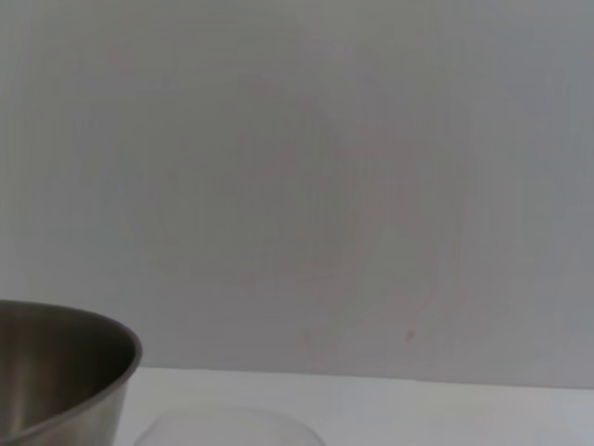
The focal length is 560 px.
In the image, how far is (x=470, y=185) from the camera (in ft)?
1.479

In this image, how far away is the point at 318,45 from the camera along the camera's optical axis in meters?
0.431

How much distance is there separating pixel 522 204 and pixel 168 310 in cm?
30.5

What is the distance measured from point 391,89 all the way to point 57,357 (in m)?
0.298

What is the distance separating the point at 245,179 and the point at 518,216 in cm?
22.2

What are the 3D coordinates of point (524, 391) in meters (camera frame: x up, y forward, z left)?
(-0.141, 0.477, -0.186)

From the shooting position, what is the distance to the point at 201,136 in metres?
0.448

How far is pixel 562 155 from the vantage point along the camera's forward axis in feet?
1.456

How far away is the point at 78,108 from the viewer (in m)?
0.446

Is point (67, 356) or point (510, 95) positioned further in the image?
point (510, 95)

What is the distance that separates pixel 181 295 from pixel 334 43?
9.44 inches

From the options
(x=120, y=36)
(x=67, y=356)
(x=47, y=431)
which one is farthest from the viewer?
(x=120, y=36)

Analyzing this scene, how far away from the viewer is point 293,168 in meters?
0.451

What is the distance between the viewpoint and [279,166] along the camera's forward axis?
451mm

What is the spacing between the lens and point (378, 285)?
471mm

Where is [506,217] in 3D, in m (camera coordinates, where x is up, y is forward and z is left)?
(0.005, 0.456, -0.164)
